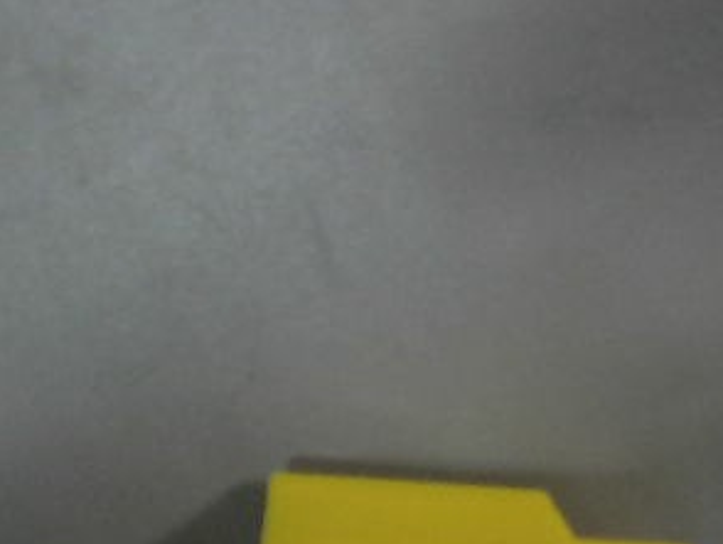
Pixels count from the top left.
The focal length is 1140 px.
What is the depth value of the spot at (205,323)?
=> 15.5 centimeters
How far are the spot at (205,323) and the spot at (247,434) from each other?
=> 1.6 centimeters
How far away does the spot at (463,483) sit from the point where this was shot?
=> 15.6 centimeters
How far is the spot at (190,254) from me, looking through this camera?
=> 15.4 centimeters
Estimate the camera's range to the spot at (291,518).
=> 13.3 centimeters
